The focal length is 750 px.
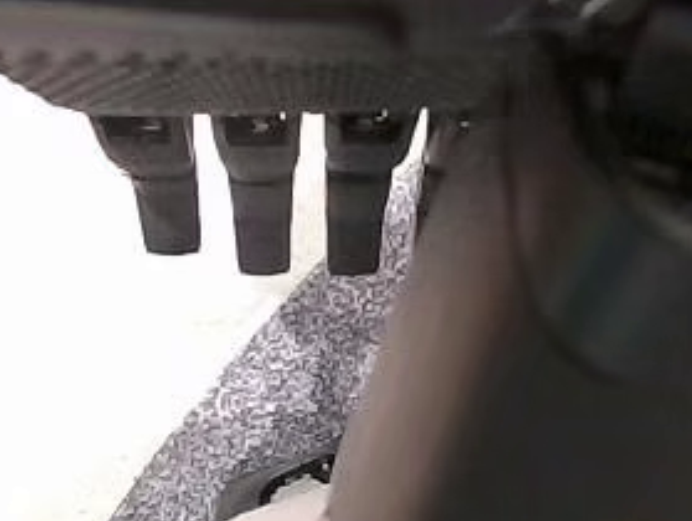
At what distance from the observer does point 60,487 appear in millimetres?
489

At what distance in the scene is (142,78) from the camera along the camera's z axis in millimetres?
81

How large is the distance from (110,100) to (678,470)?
0.072m

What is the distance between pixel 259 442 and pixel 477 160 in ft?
1.480

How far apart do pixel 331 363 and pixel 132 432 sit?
14.3 centimetres

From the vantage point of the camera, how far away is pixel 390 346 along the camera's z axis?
77 millimetres

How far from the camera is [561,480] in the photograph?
0.213 ft

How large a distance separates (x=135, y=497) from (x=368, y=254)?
0.374 m

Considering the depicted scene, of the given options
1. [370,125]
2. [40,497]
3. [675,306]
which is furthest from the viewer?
[40,497]

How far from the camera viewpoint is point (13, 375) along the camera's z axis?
507 millimetres

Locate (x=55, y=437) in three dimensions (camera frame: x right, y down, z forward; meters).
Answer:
(-0.199, 0.122, 0.497)

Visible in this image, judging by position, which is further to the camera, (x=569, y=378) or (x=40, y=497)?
(x=40, y=497)

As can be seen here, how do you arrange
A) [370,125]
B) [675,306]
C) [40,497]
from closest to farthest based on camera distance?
[675,306], [370,125], [40,497]

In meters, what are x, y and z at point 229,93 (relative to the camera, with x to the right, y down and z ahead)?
(-0.013, -0.019, 0.086)

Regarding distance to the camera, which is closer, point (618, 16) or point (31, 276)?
point (618, 16)

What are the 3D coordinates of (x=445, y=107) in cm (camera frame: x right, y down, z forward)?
(1.1, -1.7, 8.6)

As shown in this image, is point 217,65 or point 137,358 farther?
point 137,358

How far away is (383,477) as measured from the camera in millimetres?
76

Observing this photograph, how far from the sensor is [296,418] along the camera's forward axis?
497 mm

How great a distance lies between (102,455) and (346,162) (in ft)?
1.350

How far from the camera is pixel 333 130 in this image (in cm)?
13.9

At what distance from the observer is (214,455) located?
0.491 meters
